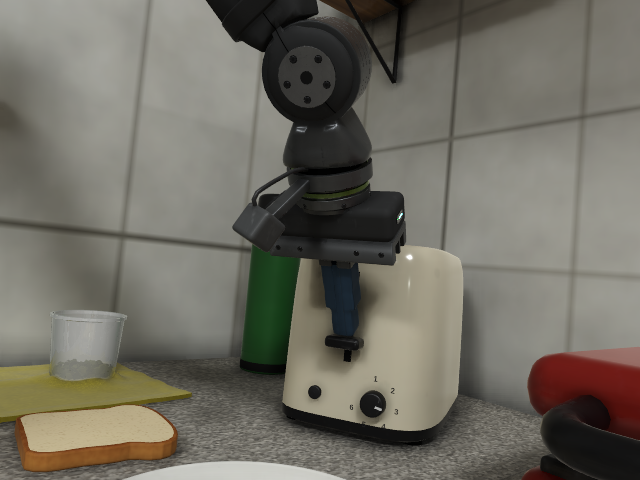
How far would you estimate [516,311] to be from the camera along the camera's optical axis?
2.230 feet

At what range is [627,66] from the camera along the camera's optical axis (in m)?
0.607

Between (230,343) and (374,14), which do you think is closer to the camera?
(230,343)

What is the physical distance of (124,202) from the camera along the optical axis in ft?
2.419

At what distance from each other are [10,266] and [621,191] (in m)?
0.759

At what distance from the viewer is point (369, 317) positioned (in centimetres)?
48.6

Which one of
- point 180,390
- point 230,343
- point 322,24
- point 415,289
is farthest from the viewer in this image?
point 230,343

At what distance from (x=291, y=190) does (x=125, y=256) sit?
0.452 meters

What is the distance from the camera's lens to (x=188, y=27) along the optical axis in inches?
31.40

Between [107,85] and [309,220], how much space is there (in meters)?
0.472

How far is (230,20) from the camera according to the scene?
0.351m

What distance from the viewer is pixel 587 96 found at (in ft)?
2.096

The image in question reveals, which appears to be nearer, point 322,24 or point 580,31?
point 322,24

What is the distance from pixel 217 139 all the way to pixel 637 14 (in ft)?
1.980

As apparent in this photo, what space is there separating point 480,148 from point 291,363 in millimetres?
441

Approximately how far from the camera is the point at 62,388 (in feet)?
1.792

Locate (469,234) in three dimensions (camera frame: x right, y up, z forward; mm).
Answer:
(222, 8, 749)

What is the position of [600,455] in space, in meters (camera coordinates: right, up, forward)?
(0.124, -0.095, 0.223)

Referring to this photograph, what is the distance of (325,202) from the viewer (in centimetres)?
39.1

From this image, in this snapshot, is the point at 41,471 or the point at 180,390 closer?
the point at 41,471

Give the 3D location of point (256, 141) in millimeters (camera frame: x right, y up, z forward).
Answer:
(-111, 172, 882)

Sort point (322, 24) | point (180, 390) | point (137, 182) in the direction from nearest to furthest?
point (322, 24) < point (180, 390) < point (137, 182)

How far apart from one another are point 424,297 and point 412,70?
1.719ft
